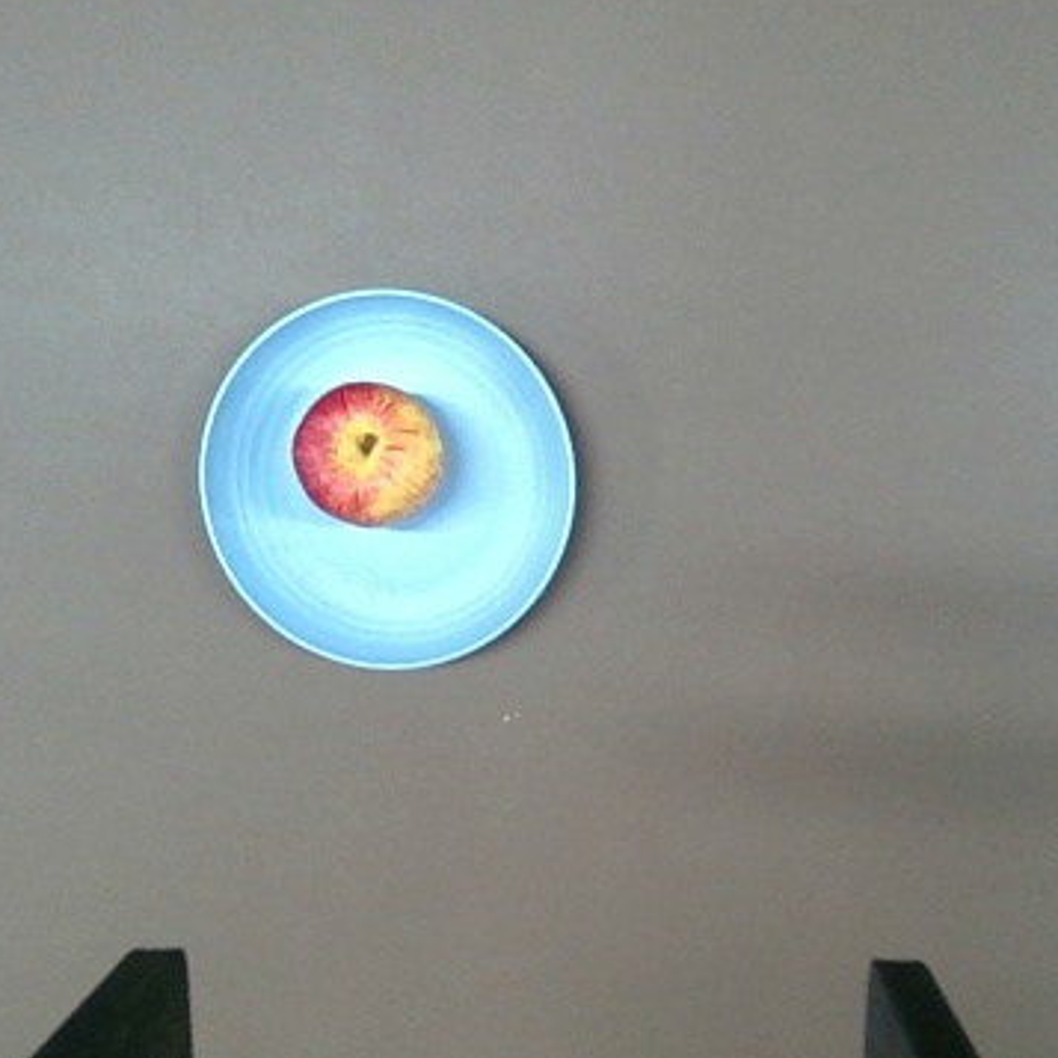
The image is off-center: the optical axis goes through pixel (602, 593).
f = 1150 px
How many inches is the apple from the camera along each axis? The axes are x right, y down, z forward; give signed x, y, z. (-4.5, -2.8, 22.1)
